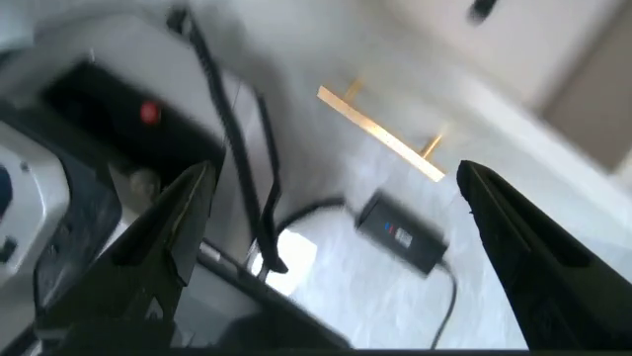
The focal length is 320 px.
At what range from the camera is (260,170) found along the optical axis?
20.76 inches

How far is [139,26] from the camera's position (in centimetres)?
50.3

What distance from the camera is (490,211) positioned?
10.6cm

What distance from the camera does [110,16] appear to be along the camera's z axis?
499 millimetres

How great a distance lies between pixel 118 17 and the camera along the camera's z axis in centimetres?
49.9
